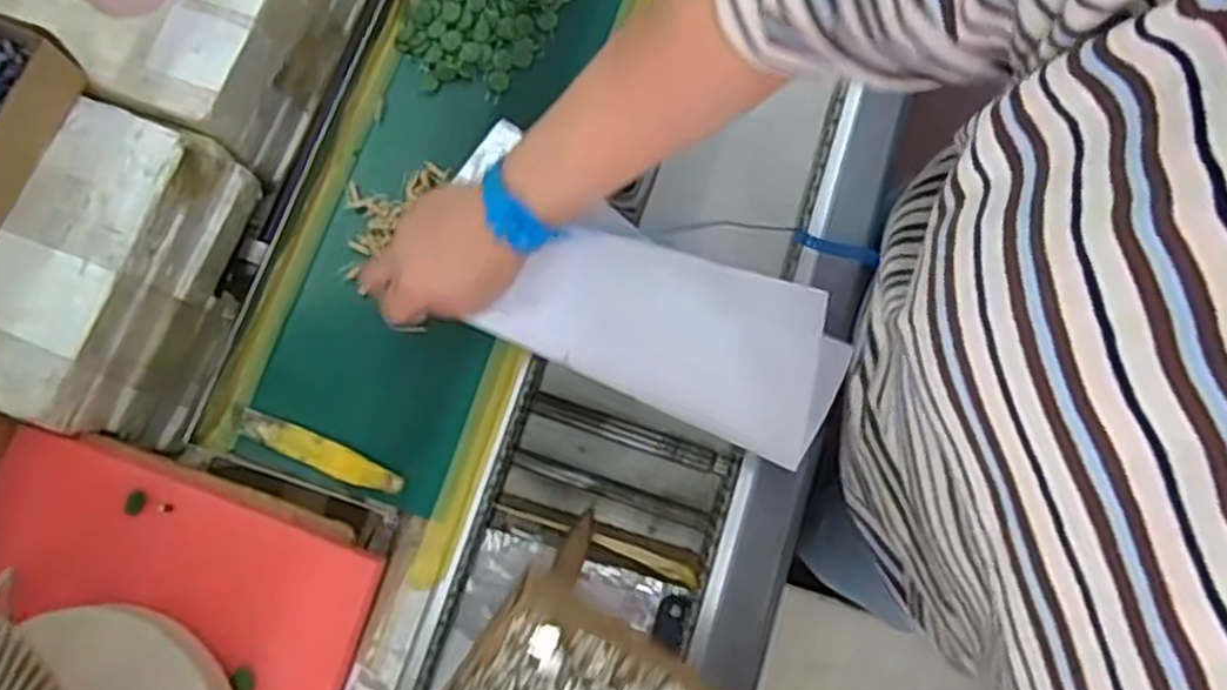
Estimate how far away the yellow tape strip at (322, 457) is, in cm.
60.3
